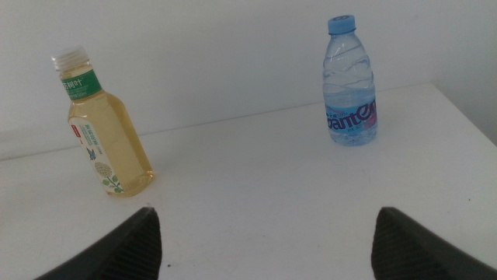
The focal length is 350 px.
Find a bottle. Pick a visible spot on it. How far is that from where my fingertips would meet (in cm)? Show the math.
Where the fingertips would meet: pixel (265, 236), depth ≈ 11.9 cm
Bottle: pixel (101, 124), depth ≈ 44.1 cm
Ahead = object depth - fingertip depth = 44.1 - 11.9 = 32.2 cm
Right of the fingertips ≈ -18.6 cm
Down from the fingertips ≈ -5.4 cm
Distance = sqrt(ahead^2 + right^2 + down^2) = sqrt(32.2^2 + (-18.6)^2 + (-5.4)^2) = 37.6 cm
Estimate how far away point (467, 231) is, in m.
0.303
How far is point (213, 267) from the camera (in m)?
0.335
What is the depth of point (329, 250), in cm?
32.1
